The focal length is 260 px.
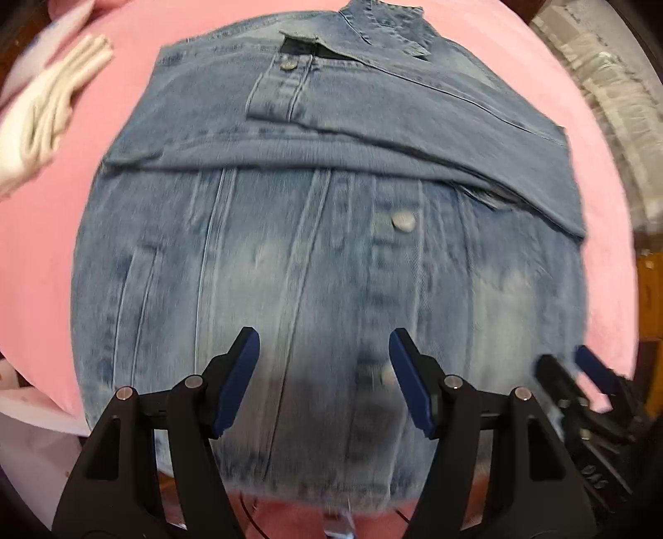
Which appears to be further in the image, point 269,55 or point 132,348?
point 269,55

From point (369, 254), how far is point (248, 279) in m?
0.09

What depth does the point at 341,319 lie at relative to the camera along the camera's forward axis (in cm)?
16.7

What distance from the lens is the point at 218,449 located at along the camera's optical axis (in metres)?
0.14

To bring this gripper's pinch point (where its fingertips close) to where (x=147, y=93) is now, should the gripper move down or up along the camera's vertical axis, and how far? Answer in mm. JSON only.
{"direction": "up", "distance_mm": 249}

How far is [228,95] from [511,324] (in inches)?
13.56

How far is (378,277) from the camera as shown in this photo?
0.577 ft

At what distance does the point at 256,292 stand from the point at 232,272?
0.075ft

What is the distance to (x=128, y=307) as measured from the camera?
0.15 meters

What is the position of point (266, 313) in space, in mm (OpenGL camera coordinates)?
(-42, -30, -164)

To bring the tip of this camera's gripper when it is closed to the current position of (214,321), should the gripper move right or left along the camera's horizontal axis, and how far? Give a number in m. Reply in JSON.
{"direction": "left", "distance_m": 0.079}

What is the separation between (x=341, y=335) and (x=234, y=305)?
7.5cm

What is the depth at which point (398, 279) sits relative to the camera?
17.7cm

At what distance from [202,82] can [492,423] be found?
35.8 cm

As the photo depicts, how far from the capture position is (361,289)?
0.567 ft

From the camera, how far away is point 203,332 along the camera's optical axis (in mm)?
158

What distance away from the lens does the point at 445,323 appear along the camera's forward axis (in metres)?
0.17

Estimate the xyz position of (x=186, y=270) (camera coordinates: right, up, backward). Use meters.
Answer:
(-0.106, -0.002, -0.167)

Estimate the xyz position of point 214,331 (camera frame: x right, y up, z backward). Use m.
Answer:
(-0.079, -0.044, -0.158)

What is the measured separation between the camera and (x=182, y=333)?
0.16 m

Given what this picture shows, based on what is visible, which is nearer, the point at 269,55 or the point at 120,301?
the point at 120,301

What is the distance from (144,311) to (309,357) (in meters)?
0.13

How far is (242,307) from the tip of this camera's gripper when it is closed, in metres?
0.07

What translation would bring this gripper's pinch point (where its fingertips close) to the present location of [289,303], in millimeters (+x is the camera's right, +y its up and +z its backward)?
(-26, 11, -36)
